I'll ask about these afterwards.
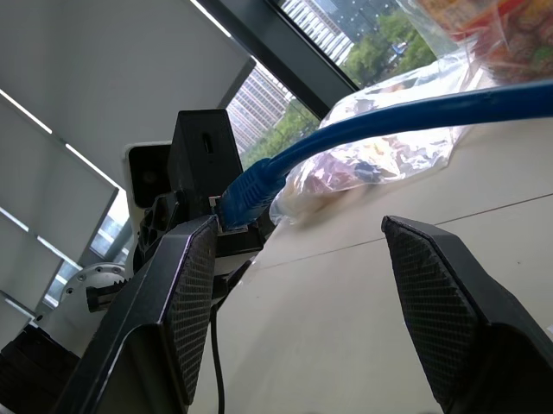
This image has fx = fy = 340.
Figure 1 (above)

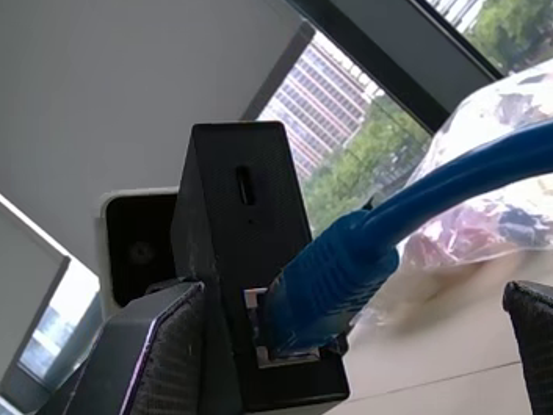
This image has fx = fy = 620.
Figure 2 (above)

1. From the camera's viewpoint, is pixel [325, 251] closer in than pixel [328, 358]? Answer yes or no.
Yes.
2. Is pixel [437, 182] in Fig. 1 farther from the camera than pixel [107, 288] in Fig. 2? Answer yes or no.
Yes.
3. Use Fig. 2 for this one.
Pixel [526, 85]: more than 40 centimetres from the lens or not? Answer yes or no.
Yes.
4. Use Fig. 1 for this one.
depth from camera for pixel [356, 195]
Roughly 50.8 centimetres.
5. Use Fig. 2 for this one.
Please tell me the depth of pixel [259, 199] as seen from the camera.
Roughly 12.2 centimetres.
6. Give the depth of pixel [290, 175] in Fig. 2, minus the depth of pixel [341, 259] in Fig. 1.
-29.0 centimetres.
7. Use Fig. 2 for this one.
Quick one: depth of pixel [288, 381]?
Roughly 10.8 centimetres.
